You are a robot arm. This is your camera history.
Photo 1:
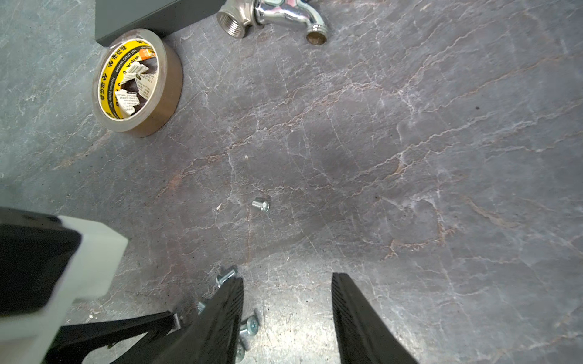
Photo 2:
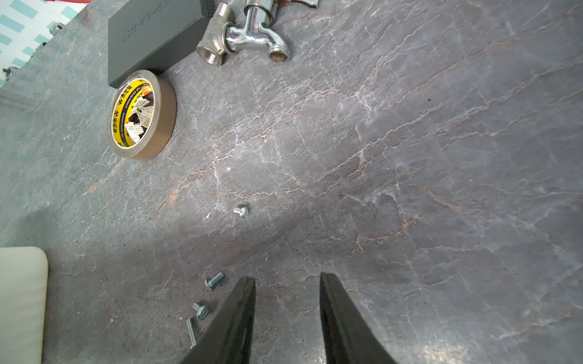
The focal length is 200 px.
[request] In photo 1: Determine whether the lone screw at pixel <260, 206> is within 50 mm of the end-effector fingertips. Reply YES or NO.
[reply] NO.
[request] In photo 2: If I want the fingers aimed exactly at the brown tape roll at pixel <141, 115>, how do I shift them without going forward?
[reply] Left by 168 mm and up by 41 mm.
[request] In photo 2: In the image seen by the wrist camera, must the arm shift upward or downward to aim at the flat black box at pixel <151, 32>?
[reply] Up.
